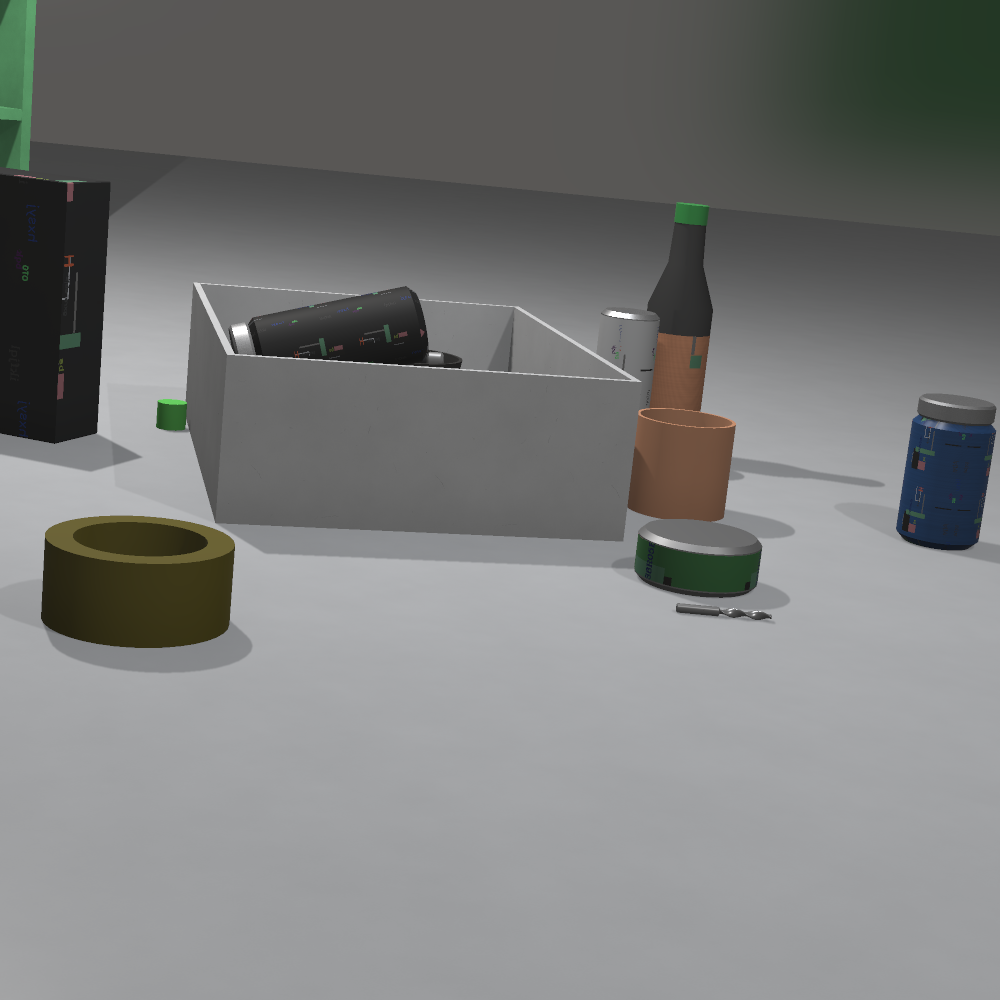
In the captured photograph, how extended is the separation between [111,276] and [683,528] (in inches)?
60.44

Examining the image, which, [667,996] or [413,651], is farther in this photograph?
[413,651]

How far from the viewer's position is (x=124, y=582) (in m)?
1.01

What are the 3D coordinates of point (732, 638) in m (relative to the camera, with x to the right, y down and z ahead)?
(0.145, 0.086, 1.158)

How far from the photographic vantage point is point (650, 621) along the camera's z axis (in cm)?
117.6

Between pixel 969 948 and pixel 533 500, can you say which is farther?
pixel 533 500

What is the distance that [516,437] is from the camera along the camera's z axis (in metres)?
1.34

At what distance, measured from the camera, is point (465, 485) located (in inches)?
52.85

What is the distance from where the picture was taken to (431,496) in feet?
4.39

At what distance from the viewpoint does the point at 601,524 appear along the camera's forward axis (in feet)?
4.50

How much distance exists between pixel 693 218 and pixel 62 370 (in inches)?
22.59

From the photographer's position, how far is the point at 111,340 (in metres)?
2.06

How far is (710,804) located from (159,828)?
0.26 metres

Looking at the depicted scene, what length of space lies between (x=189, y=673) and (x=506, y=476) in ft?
1.35

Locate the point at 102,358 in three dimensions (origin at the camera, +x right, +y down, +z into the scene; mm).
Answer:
(-414, -147, 1939)

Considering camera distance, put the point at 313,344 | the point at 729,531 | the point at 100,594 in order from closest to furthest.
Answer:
1. the point at 100,594
2. the point at 729,531
3. the point at 313,344

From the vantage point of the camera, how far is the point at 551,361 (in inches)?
62.38
